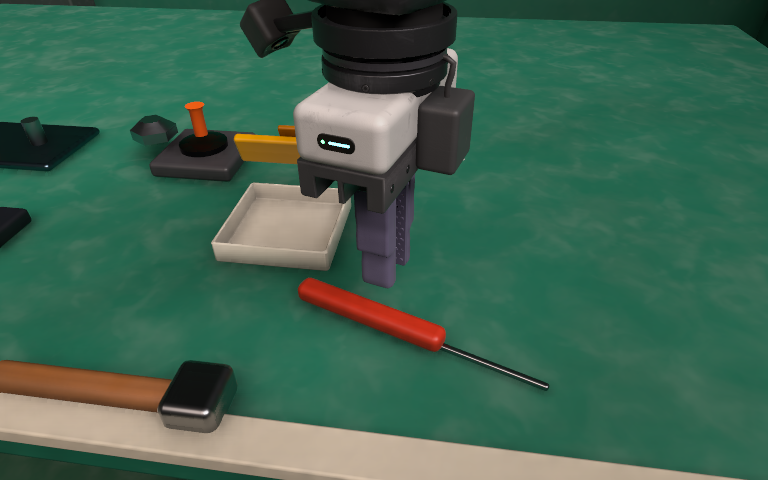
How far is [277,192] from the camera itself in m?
0.51

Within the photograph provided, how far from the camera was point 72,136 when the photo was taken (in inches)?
24.10

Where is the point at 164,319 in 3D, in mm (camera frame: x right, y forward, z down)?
(-165, 386, 60)

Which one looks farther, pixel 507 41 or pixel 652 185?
pixel 507 41

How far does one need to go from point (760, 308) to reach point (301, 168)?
0.37 m

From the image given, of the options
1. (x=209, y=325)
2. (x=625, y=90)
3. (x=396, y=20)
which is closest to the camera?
(x=396, y=20)

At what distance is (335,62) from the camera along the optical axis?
0.24 meters

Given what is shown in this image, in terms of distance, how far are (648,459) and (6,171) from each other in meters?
0.66

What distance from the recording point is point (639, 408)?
12.67 inches

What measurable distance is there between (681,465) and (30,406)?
1.276 ft

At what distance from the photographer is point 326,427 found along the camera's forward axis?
0.30m

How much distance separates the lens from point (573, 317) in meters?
0.38

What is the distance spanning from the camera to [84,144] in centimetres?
61.2

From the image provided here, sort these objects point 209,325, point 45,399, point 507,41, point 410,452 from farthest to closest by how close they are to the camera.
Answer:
point 507,41 > point 209,325 > point 45,399 > point 410,452

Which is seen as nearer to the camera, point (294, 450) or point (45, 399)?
point (294, 450)

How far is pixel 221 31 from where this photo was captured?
39.30 inches

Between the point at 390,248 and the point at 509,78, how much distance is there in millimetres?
572

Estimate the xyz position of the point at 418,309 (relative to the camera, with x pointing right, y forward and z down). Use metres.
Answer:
(0.026, 0.392, 0.053)

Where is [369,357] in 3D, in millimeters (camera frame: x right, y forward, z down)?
(-10, 356, 81)

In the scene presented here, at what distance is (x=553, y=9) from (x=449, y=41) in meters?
1.78

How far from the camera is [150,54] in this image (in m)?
0.89

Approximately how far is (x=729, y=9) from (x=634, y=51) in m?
1.17

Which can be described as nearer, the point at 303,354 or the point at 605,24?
the point at 303,354
